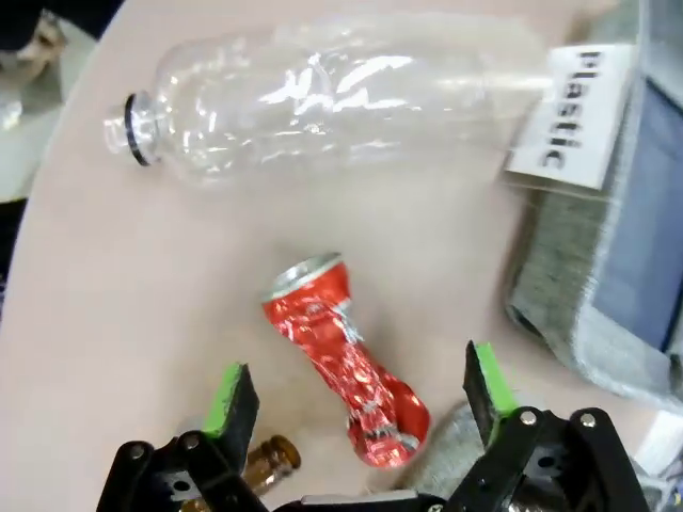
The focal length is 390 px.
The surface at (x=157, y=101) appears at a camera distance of 6.4 inches.
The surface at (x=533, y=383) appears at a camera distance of 10.2 inches.
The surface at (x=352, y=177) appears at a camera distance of 9.1 inches.
